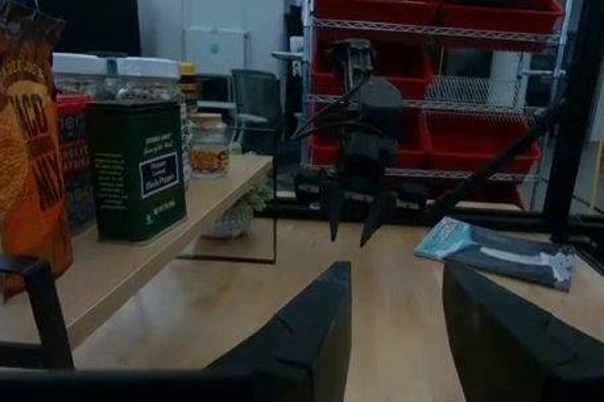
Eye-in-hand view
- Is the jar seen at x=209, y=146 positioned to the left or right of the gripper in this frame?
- Left
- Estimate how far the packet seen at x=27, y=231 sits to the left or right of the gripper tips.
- Left by 161 mm
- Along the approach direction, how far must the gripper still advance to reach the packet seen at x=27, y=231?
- 77 mm
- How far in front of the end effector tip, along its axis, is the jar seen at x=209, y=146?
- 302 mm
